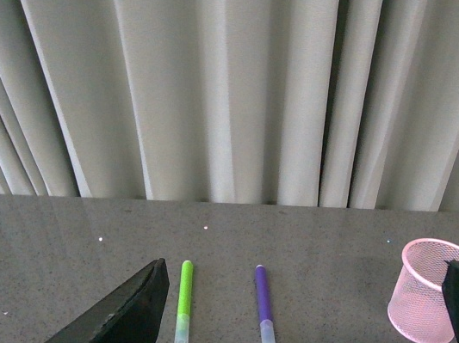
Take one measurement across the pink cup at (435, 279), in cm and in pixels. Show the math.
Real size ≈ 12.6 cm
Edges: (404, 336), (455, 245)
Apparent size = √((455 − 404)² + (336 − 245)²) = 104 px
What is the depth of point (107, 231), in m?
0.565
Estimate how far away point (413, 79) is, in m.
0.565
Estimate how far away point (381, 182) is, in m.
0.667
